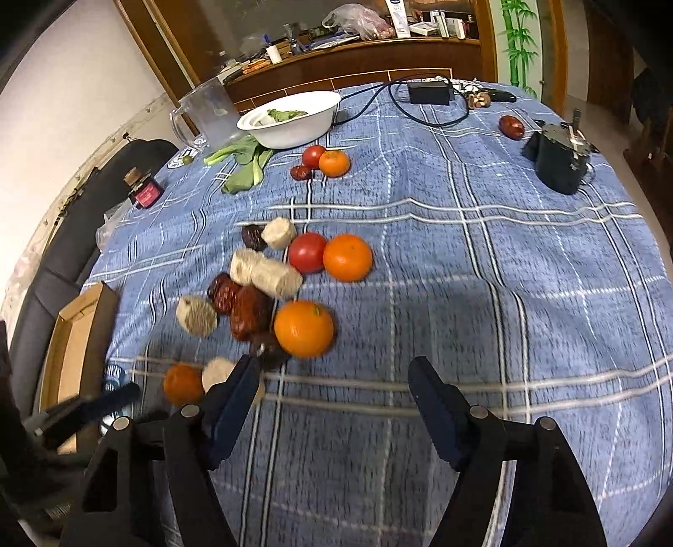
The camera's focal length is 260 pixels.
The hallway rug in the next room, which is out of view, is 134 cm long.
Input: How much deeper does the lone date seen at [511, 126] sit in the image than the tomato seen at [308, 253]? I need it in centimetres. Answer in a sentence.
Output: The depth of the lone date seen at [511, 126] exceeds that of the tomato seen at [308, 253] by 2.9 cm.
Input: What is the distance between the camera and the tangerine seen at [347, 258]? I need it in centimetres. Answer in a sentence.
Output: The estimated depth of the tangerine seen at [347, 258] from the camera is 17.0 cm.
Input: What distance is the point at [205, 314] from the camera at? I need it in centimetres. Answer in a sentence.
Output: The depth of the point at [205, 314] is 19.1 cm.
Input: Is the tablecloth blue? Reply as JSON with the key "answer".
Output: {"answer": "yes"}
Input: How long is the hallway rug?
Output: 134 cm
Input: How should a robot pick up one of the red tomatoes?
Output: Grip it gently around its sides so that it doesn't get squashed.
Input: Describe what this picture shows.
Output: A gripper's dark fingers reach over a table with a cloth on it, where fruit, pale cut pieces, a bowl and other household items are laid out.
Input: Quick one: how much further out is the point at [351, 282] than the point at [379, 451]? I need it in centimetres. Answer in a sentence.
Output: From the viewpoint, the point at [351, 282] is farther than the point at [379, 451] by approximately 6.4 cm.
